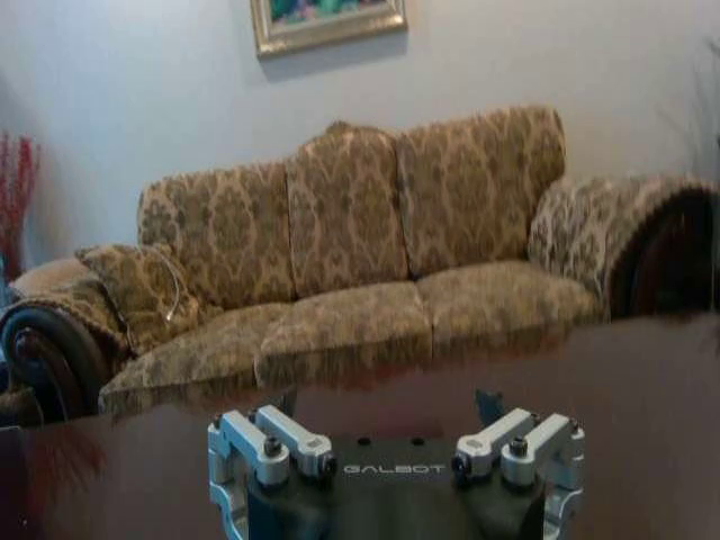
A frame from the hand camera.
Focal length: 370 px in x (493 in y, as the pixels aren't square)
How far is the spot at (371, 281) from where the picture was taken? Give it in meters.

1.64

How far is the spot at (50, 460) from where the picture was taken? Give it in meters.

0.64

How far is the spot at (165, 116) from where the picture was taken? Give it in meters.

1.97

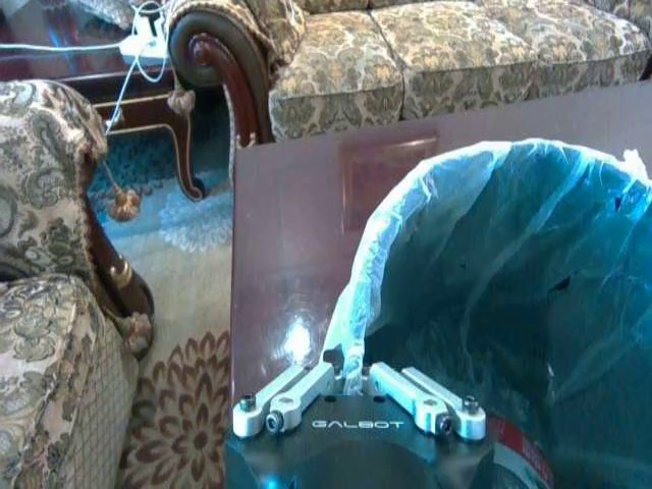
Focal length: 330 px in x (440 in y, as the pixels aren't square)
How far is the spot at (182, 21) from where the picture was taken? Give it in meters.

1.09

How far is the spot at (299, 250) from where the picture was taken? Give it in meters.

0.68

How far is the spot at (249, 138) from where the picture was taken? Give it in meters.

1.31

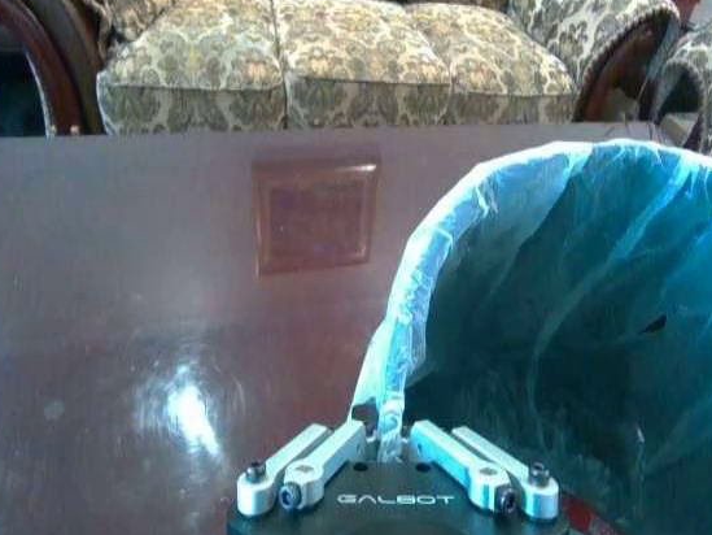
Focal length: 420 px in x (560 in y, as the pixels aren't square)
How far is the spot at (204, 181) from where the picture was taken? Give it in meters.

0.82

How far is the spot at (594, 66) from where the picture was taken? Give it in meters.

1.50

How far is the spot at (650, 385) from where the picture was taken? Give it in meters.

0.29

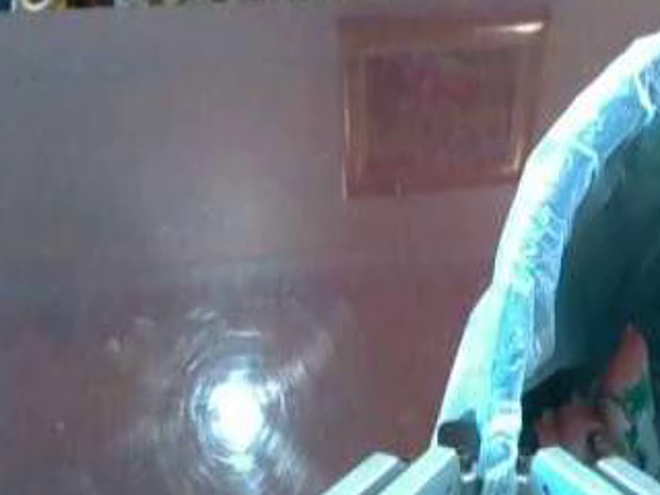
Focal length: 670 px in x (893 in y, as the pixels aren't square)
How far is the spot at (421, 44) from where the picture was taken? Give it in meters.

0.80

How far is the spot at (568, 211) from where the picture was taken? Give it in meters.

0.19

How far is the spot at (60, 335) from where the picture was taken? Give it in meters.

0.60

